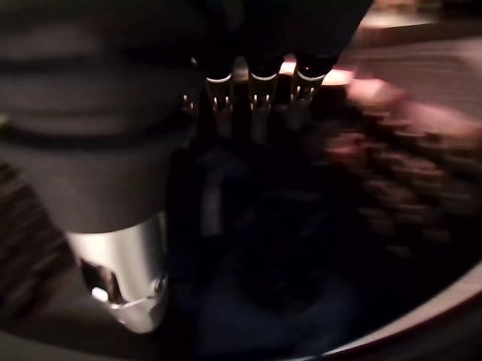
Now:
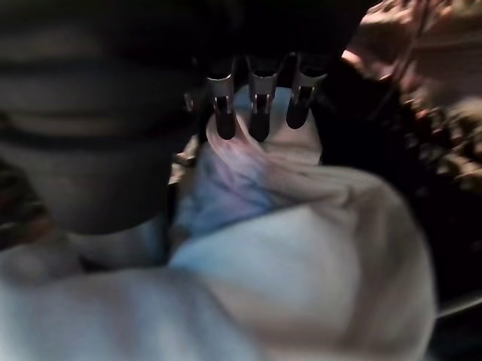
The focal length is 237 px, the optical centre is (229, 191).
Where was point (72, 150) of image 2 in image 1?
on the gripper
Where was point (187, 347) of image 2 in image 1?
out of view
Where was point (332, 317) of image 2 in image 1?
out of view
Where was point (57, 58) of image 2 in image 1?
on the gripper
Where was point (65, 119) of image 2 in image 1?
on the gripper
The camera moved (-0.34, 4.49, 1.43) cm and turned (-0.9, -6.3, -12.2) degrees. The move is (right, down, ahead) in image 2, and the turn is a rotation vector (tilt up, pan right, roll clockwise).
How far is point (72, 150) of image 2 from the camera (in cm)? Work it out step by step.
Match in image 1: it moves with the camera, so can't triangulate
Depth by eye ~ 9.0 cm
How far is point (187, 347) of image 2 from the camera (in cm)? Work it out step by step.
Match in image 1: out of view, so can't triangulate
Depth by eye ~ 9.4 cm
